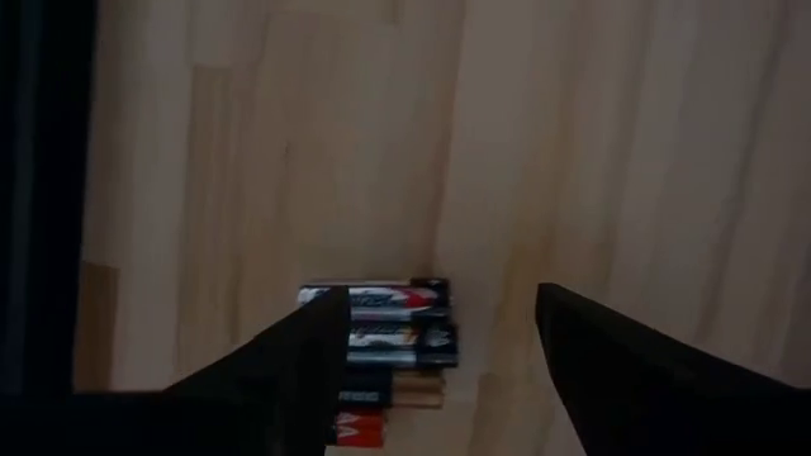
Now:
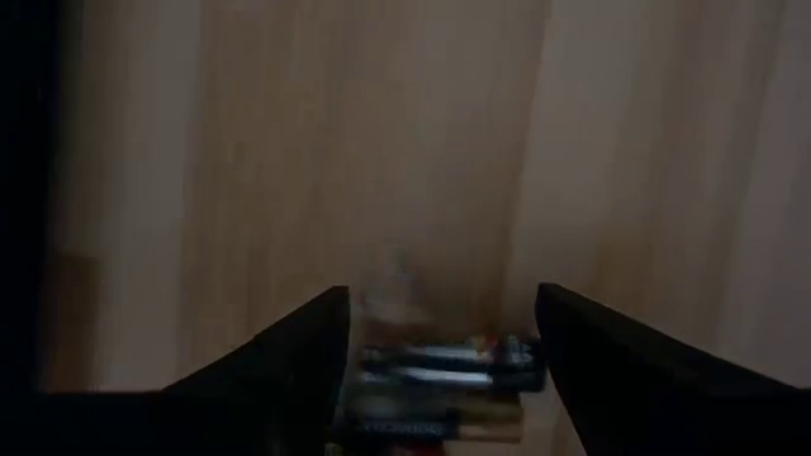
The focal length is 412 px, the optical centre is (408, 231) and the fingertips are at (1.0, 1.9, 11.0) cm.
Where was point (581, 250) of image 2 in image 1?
[494, 248]
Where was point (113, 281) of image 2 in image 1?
[128, 289]
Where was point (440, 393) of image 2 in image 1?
[376, 368]
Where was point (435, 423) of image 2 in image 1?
[373, 393]
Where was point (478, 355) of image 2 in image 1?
[405, 337]
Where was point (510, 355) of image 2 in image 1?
[430, 340]
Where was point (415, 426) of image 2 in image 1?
[356, 394]
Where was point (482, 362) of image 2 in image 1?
[408, 343]
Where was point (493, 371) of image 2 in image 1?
[417, 352]
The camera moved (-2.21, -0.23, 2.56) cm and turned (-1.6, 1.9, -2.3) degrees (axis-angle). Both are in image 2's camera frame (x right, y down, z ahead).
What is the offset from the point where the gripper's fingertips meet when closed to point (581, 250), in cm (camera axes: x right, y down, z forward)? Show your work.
Same point in image 1: (494, 248)
Lens distortion: small
Corrected for the turn = (494, 248) rotated by (1.6, -1.9, 2.3) degrees = (479, 240)
Disparity in x = 479 - 581 = -102 px
Pixels from centre = 479 - 408 = 71 px
Depth = (focal length * move right - pixels from centre * move ahead) / disparity = (412 * (-2.21) - 71 * 2.56) / (-102) = (-910.52 - 181.76) / (-102) = -1092.28 / (-102) = 10.7 cm
Right of the camera = (x - centre x) * depth / focal length = (581 - 408) * 10.7 / 412 = 4.5 cm
Down from the camera = (y - centre y) * depth / focal length = (250 - 231) * 10.7 / 412 = 0.5 cm
From the fingertips = (right, down, depth) - fingertips = (4.5, 0.5, 10.7) - (1.0, 1.9, 11.0) = (3.5, -1.4, -0.3) cm
Between the fingers? maybe
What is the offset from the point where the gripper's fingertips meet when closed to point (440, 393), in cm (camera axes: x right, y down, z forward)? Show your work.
Same point in image 1: (376, 368)
Lens distortion: small
Corrected for the turn = (376, 368) rotated by (1.6, -1.9, 2.3) degrees = (357, 354)
Disparity in x = 357 - 440 = -83 px
Pixels from centre = 357 - 408 = -51 px
Depth = (focal length * move right - pixels from centre * move ahead) / disparity = (412 * (-2.21) - (-51) * 2.56) / (-83) = (-910.52 - (-130.56)) / (-83) = -779.96 / (-83) = 9.4 cm
Right of the camera = (x - centre x) * depth / focal length = (440 - 408) * 9.4 / 412 = 0.7 cm
Down from the camera = (y - centre y) * depth / focal length = (393 - 231) * 9.4 / 412 = 3.7 cm
From the fingertips = (right, down, depth) - fingertips = (0.7, 3.7, 9.4) - (1.0, 1.9, 11.0) = (-0.3, 1.8, -1.6) cm
Between the fingers? maybe
